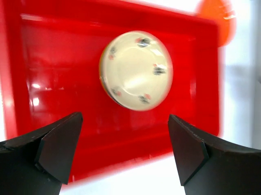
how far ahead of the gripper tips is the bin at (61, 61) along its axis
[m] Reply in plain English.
0.156 metres more.
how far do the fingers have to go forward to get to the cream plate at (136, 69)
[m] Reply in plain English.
Still 0.175 metres.
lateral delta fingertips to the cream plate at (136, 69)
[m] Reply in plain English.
Something like 0.017 metres to the right.
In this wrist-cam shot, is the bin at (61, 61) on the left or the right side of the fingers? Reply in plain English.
Pretty sure it's left.
